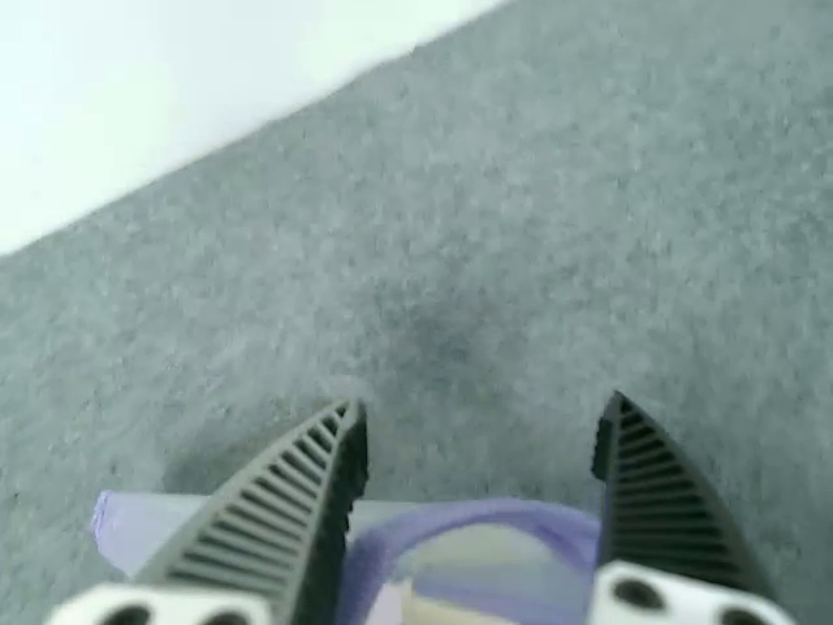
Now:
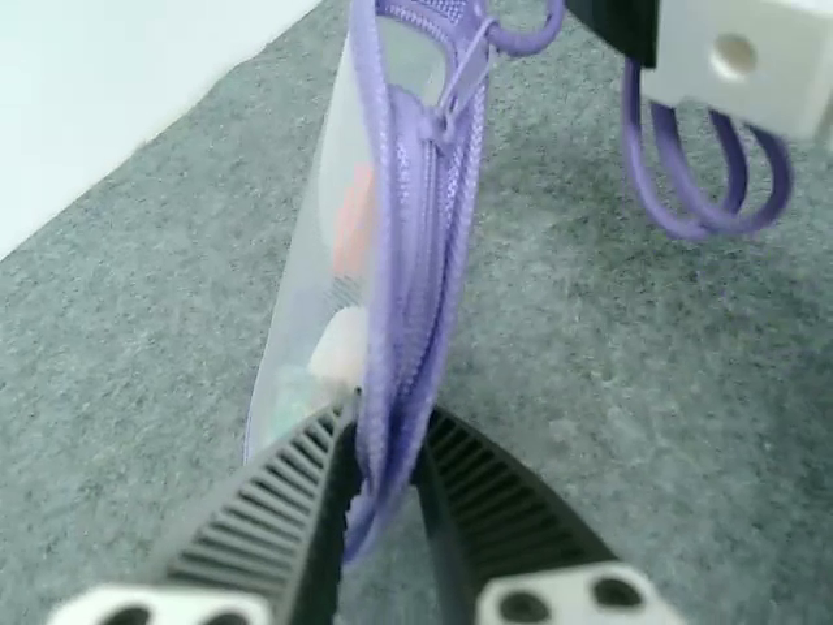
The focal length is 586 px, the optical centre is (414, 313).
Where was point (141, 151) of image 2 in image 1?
[269, 128]
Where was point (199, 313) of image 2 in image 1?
[299, 336]
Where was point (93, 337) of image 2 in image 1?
[194, 324]
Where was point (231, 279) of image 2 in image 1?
[334, 310]
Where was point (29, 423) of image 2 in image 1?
[122, 393]
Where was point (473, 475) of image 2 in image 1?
on the gripper
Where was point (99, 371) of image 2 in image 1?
[196, 363]
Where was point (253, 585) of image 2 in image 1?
on the gripper
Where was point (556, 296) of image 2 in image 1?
hidden
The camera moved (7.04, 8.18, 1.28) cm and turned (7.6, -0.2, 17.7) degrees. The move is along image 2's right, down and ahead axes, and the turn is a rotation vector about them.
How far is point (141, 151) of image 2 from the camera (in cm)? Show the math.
Same point in image 1: (269, 128)
Lens distortion: small
Without the rotation = (269, 128) rotated by (-7.6, 0.2, -17.7) degrees = (239, 260)
Parallax in y = 260 - 151 = 109 px
Pixels from centre = 260 - 313 = -53 px
Depth = (focal length * move down - pixels from centre * move ahead) / parallax = (586 * 8.18 - (-53) * 1.28) / 109 = (4793.48 - (-67.84)) / 109 = 4861.32 / 109 = 44.6 cm
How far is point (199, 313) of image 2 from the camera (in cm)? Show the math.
Same point in image 1: (299, 336)
Lens distortion: small
Without the rotation = (299, 336) rotated by (-7.6, 0.2, -17.7) degrees = (324, 448)
Parallax in y = 448 - 313 = 135 px
Pixels from centre = 448 - 313 = 135 px
Depth = (focal length * move down - pixels from centre * move ahead) / parallax = (586 * 8.18 - 135 * 1.28) / 135 = (4793.48 - 172.8) / 135 = 4620.68 / 135 = 34.2 cm
